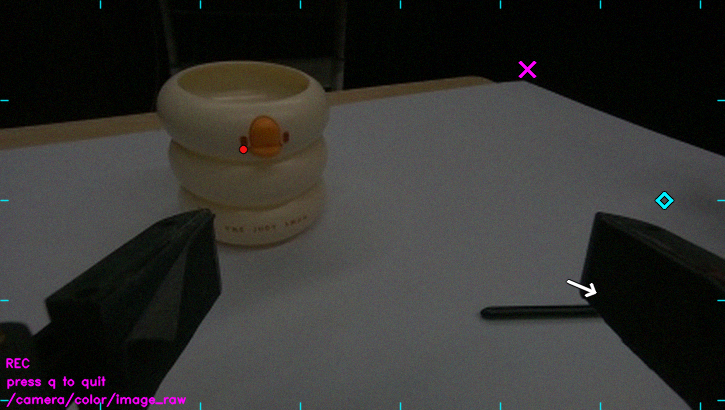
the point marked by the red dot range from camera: 201 mm
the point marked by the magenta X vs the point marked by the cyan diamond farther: The point marked by the magenta X
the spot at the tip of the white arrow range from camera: 86 mm
